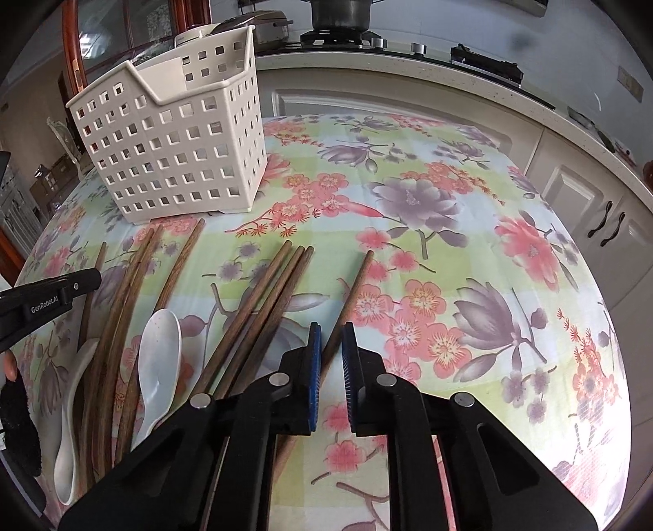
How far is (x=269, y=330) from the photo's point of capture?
13.2 centimetres

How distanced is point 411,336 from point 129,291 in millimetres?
200

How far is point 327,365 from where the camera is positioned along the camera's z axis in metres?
0.123

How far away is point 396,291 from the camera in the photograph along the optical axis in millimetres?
149

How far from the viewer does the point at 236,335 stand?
13.1 cm

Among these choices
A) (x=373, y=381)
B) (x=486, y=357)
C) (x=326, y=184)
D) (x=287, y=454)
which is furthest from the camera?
(x=326, y=184)

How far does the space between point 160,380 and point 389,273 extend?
5.96 inches

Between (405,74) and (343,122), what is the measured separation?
9.26 inches

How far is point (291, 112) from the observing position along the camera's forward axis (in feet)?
1.923

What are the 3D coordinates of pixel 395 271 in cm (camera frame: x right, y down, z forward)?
(4.3, 0.1, 15.8)

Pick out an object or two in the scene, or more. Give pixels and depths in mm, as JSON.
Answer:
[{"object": "round table", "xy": [509, 286], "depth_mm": 149}, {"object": "white spoon", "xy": [157, 351], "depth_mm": 109}]

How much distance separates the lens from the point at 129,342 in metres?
0.125

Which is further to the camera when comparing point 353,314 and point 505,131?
point 505,131

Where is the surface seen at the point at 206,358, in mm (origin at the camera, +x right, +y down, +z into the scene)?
(-68, 49, 124)

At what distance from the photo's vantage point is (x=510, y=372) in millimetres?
112

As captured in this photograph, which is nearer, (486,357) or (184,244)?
(486,357)

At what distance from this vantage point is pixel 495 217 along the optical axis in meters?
0.193
